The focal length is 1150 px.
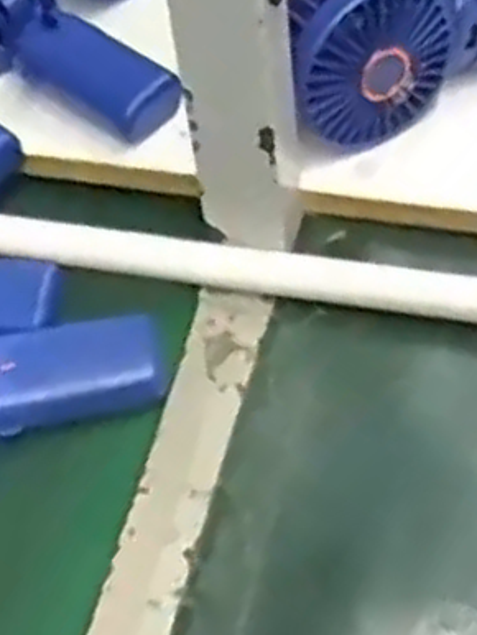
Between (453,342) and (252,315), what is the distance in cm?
9.5

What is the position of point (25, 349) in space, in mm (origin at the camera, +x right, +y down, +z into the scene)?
(-96, 14, 522)

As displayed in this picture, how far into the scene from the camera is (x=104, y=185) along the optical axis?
593 millimetres

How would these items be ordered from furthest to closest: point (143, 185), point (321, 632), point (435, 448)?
1. point (143, 185)
2. point (435, 448)
3. point (321, 632)

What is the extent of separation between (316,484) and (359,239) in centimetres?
13.5

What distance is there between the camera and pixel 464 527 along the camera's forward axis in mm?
477

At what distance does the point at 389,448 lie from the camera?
499 millimetres

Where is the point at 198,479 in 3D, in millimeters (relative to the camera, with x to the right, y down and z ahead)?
(-17, 69, 499)

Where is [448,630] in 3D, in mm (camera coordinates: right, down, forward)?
(80, 119, 448)

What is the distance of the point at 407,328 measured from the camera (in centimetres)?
53.0

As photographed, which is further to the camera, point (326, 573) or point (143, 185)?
point (143, 185)

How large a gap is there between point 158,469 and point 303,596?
0.087 metres

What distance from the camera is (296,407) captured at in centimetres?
51.2

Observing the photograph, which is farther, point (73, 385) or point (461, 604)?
point (73, 385)

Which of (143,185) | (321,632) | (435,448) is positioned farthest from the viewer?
(143,185)

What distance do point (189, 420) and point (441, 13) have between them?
0.740 ft

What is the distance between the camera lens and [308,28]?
51.9 centimetres

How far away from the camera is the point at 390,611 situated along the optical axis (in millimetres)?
455

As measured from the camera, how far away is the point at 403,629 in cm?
45.0

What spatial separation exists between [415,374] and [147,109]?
18.7 centimetres

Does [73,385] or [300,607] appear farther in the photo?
[73,385]

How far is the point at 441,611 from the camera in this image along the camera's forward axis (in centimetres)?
45.4

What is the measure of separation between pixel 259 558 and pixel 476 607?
86 millimetres
